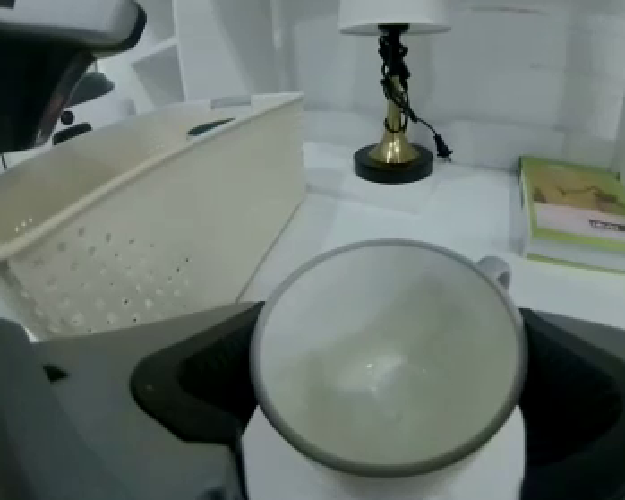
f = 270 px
(1) What's the z-distance of the white cup at x=385, y=352 from the camera?
Solution: 0.105 m
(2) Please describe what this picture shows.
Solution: A gripper holds a white cup above a white surface, with a pale perforated basket, a lamp and a green-edged book nearby.
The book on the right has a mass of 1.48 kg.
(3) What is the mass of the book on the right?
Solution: The mass of the book is 1.48 kg.
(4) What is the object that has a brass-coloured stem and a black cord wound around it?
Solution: It is a table lamp.
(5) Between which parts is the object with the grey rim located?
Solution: Between the dark gripper fingers.
